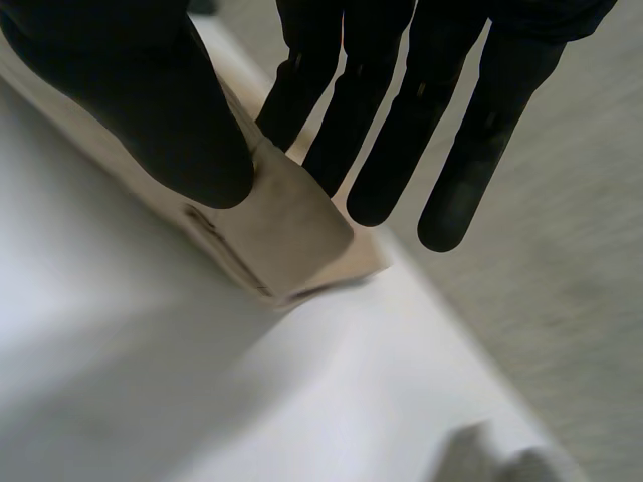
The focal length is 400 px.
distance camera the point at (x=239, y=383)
21.9 cm

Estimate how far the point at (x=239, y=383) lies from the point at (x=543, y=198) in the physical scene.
46.8 cm

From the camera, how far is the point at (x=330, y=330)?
31.6 cm

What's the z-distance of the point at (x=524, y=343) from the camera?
54.0 cm

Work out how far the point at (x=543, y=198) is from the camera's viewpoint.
51.4 cm

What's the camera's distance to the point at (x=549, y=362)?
52.7 cm

